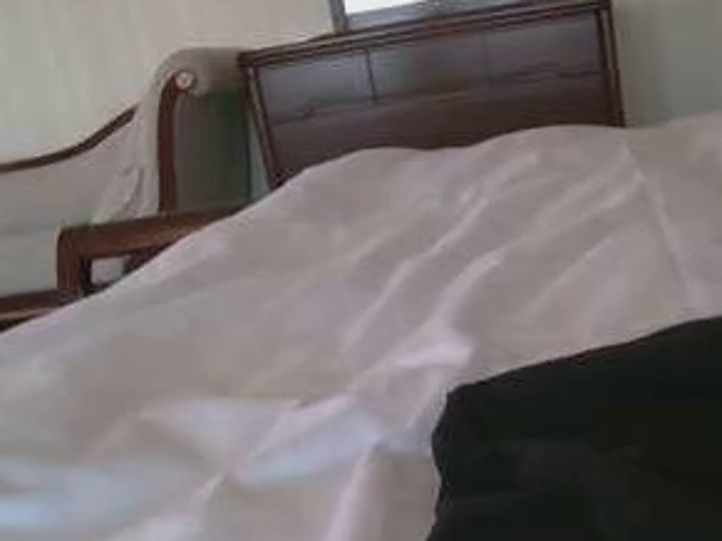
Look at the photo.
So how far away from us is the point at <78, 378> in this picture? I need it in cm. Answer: Roughly 54.9 cm
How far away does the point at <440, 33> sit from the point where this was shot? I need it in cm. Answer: Roughly 303.7 cm
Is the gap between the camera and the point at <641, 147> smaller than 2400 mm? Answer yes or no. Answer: Yes
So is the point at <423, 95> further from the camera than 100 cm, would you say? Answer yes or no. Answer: Yes
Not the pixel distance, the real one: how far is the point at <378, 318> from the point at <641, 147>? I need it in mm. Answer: Roughly 657 mm
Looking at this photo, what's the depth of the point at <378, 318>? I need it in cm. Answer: Roughly 62.9 cm
